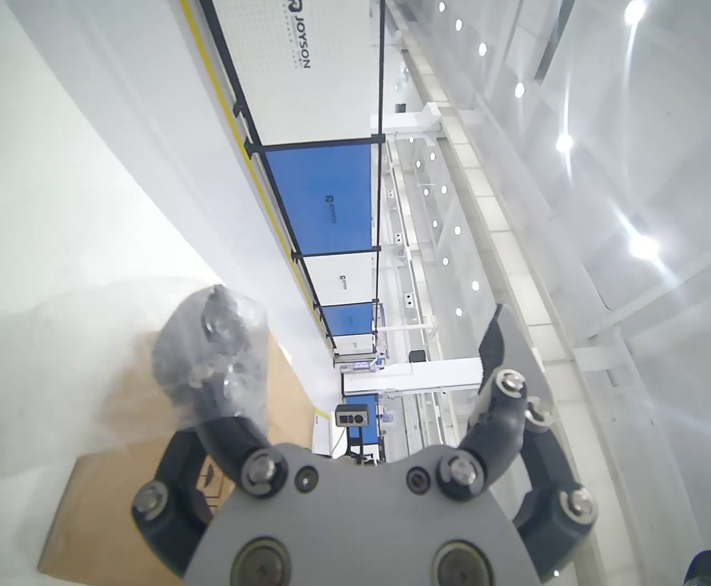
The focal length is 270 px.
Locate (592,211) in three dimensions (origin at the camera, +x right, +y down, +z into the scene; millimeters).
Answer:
(3946, -1404, 4330)

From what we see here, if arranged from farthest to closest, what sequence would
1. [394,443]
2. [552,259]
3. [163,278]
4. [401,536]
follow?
1. [394,443]
2. [552,259]
3. [163,278]
4. [401,536]

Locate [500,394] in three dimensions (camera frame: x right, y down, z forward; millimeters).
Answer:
(40, 29, 75)

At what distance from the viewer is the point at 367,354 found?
649.3 cm

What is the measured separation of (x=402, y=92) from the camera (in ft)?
23.704

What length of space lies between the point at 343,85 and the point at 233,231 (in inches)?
52.85

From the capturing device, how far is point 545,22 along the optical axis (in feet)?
14.593

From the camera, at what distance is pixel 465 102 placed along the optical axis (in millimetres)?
6944

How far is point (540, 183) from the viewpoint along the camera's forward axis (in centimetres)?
526.6

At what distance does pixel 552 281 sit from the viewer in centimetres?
521.0

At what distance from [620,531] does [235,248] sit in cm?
672.8

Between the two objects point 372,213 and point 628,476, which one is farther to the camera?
point 628,476

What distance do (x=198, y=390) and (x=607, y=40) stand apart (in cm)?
664.1

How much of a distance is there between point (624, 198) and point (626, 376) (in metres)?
2.877

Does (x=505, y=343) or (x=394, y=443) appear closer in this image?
(x=505, y=343)

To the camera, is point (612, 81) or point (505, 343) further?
point (612, 81)

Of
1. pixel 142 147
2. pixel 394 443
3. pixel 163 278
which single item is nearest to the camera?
pixel 163 278

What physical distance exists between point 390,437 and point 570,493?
785.3 centimetres

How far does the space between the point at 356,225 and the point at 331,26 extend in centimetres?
176.0

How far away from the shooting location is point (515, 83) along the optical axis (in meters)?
5.481

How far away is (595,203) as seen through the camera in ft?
14.021

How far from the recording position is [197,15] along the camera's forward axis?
1470 mm

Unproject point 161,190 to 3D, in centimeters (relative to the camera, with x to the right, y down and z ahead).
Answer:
(-97.2, -50.2, 123.7)
